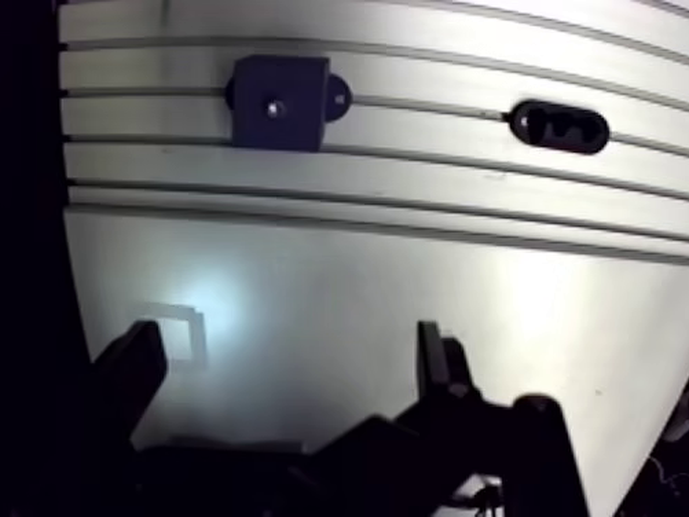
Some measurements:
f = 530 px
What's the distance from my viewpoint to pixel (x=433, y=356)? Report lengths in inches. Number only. 5.5
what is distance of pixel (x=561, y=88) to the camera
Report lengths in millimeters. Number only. 462
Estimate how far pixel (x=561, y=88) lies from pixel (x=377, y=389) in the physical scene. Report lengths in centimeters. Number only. 39.2
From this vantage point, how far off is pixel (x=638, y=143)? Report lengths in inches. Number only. 19.1
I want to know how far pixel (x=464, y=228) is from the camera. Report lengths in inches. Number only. 20.9
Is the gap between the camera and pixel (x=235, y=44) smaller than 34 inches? Yes.
